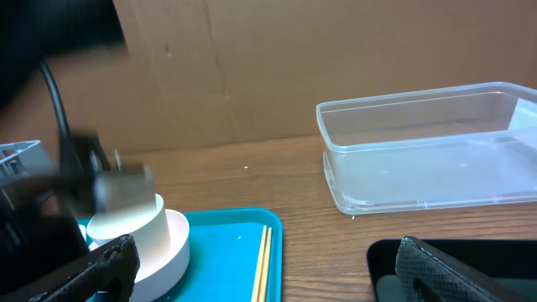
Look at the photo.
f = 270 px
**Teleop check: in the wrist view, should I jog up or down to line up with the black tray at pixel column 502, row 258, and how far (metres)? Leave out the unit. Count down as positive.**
+0.123

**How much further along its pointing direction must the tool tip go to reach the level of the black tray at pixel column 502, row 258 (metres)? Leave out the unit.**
0.114

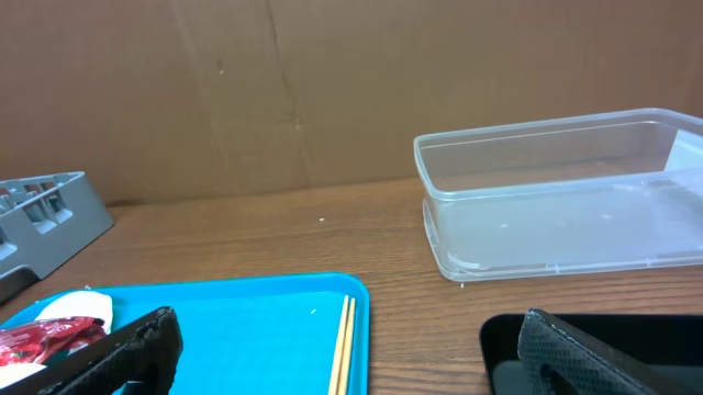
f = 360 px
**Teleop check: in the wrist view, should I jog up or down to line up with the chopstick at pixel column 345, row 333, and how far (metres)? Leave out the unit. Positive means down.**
+0.177

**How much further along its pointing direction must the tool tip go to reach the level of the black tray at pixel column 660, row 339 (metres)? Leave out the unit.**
0.113

